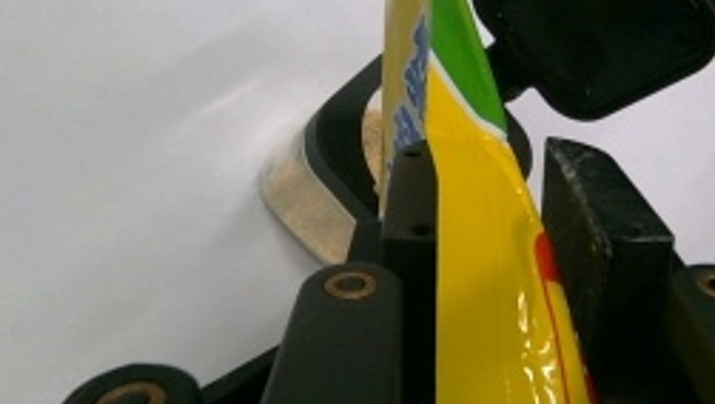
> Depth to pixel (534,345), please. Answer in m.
0.078
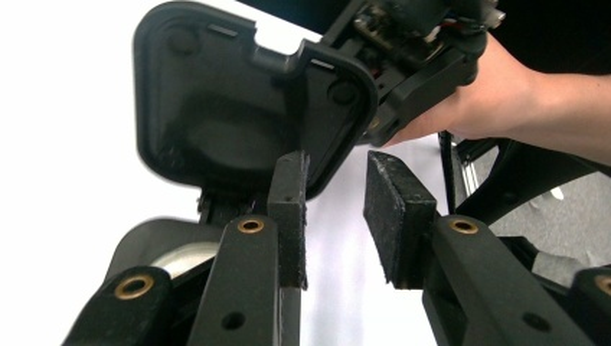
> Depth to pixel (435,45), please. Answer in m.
0.146
